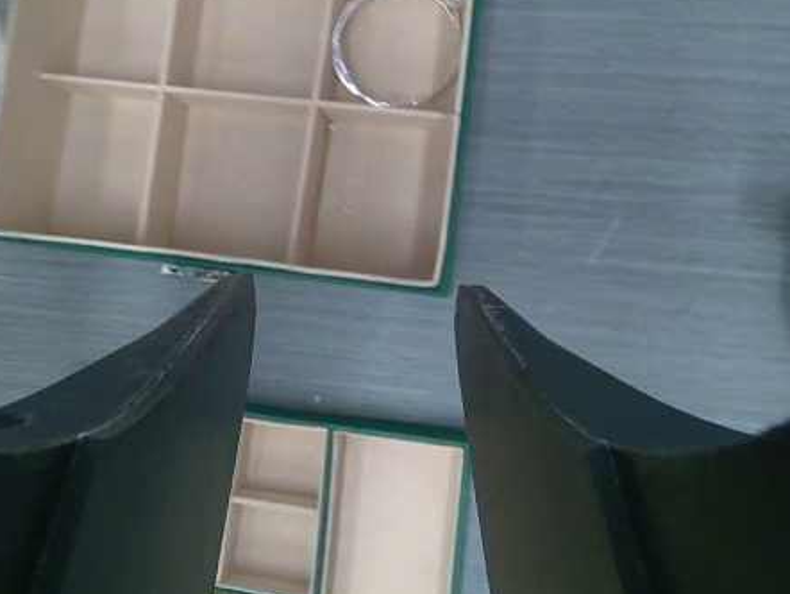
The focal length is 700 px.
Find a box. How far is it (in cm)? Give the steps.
Pixel: (176, 122)
Opposite edges: (9, 17), (470, 39)
Span in the image = √((470 - 9)² + (39 - 17)²) = 462 px
Real span ≈ 23.1 cm
Distance = focal length · real span / span in the image = 700 · 23.1 / 462 = 35.0 cm
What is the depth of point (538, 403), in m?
0.084
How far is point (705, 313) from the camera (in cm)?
34.0
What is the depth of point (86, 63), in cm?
39.6
